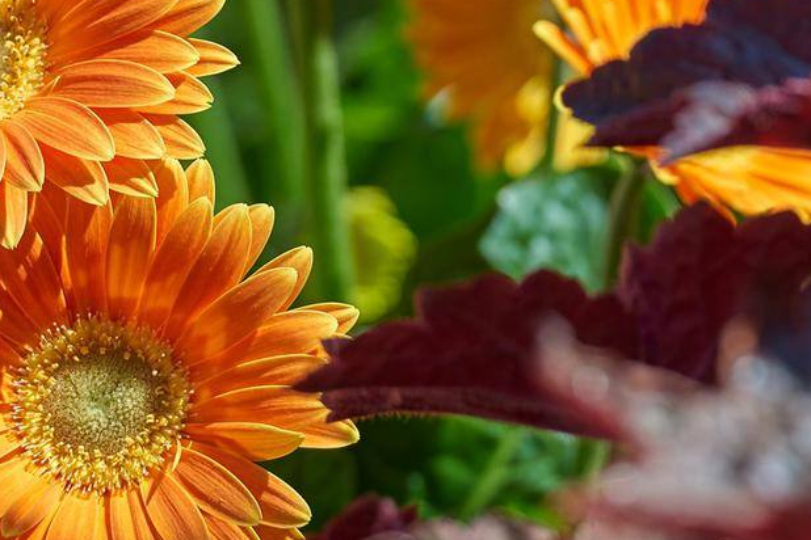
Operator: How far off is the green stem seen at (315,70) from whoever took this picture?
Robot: The depth is 58.8 cm.
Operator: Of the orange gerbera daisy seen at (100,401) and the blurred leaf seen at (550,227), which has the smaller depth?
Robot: That's the orange gerbera daisy.
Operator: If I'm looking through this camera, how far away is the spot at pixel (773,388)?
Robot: 34.3 cm, roughly.
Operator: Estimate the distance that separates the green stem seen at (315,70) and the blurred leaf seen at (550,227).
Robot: Best guess: 6.3 cm.
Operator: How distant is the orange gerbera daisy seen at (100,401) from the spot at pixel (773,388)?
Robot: It comes to 15.7 cm.
